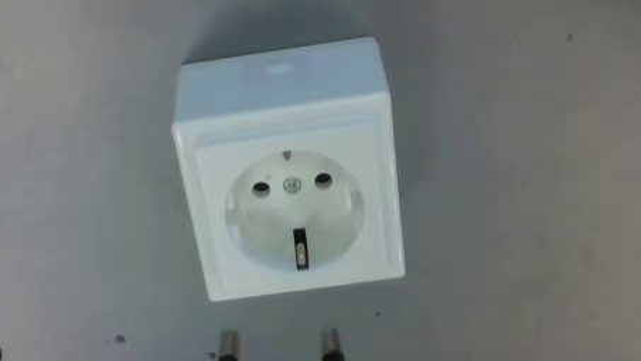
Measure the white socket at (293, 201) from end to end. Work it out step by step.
Physical span ≈ 7.4 cm
Opposite edges: (272, 53), (306, 288)
Span in pixels = √((306 − 272)² + (288 − 53)²) = 237 px
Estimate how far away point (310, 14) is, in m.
0.267
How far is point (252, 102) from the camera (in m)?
0.240
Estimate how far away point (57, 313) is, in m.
0.322
